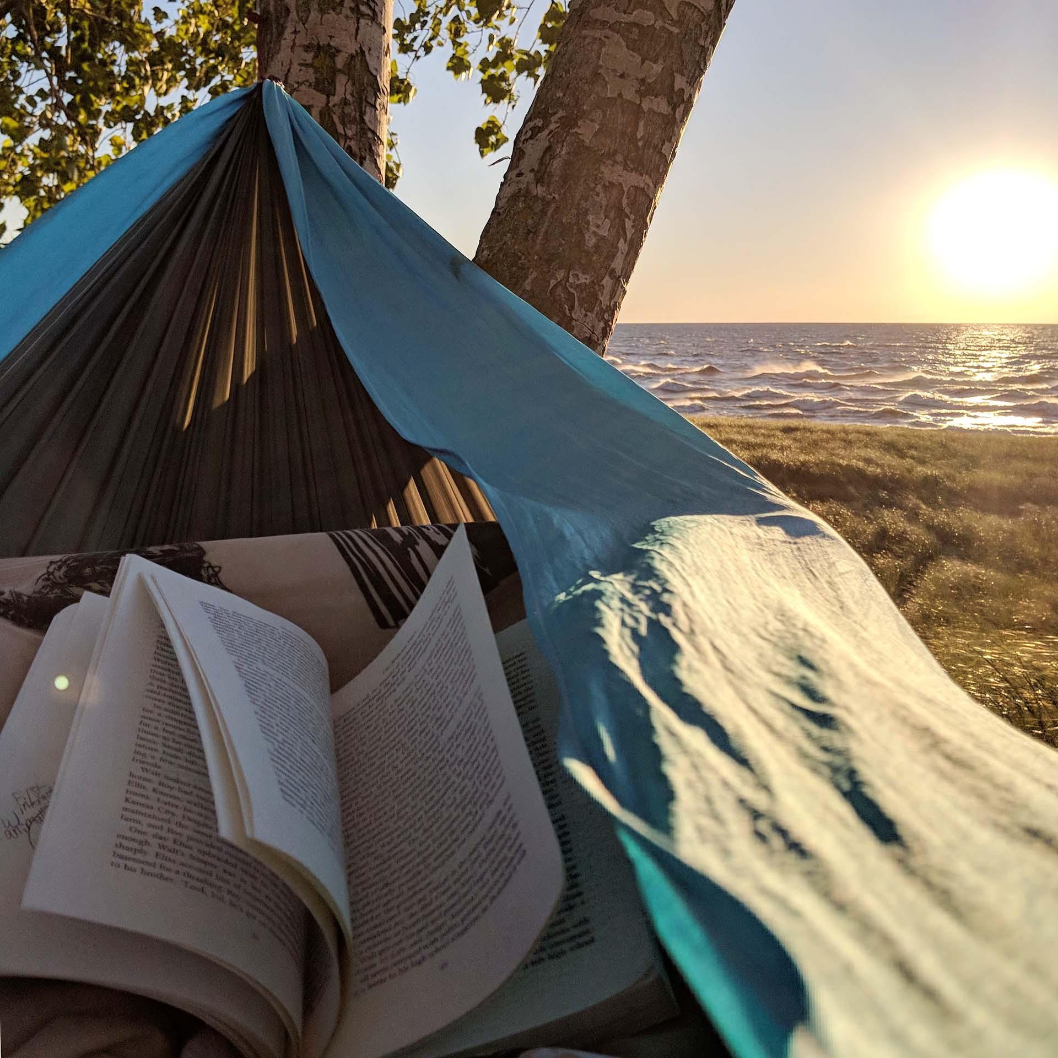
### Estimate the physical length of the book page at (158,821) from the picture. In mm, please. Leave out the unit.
200

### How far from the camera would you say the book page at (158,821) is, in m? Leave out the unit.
0.442

